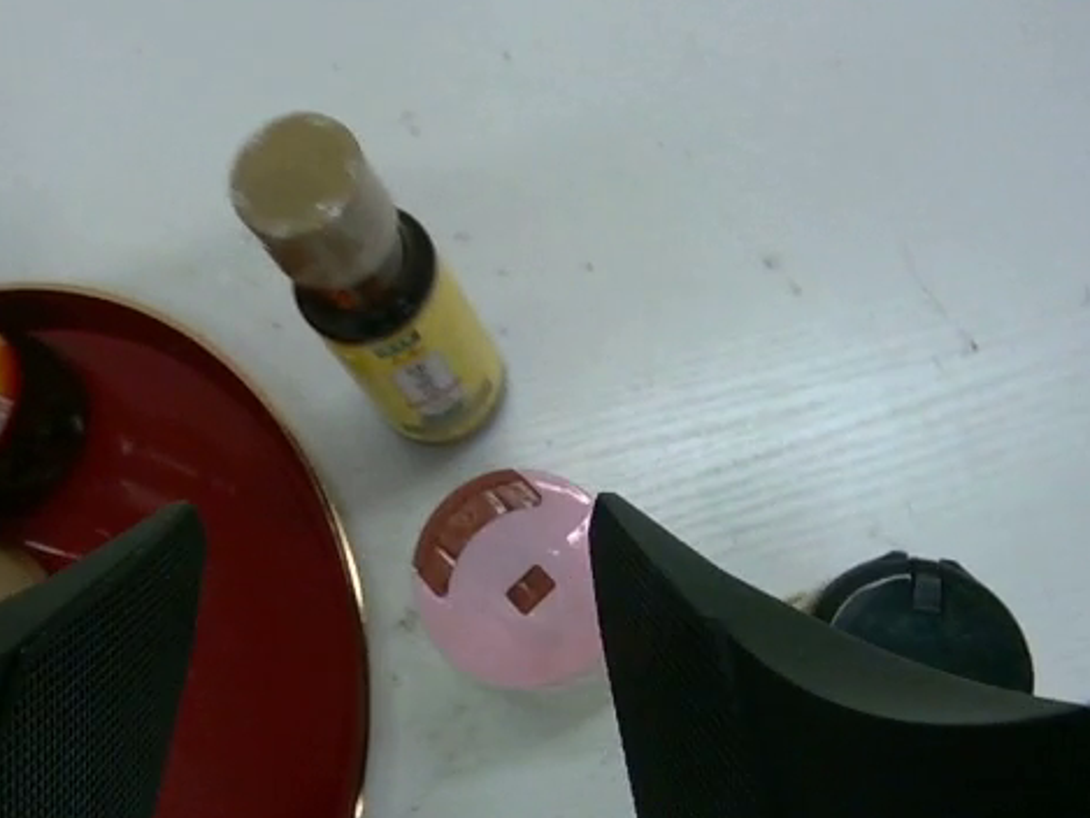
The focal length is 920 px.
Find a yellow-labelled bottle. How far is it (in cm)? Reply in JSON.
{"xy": [377, 289], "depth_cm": 21.0}
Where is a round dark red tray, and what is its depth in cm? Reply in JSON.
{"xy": [259, 809], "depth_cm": 29.2}
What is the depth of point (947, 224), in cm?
29.9
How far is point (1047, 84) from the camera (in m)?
0.30
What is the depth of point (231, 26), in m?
0.39
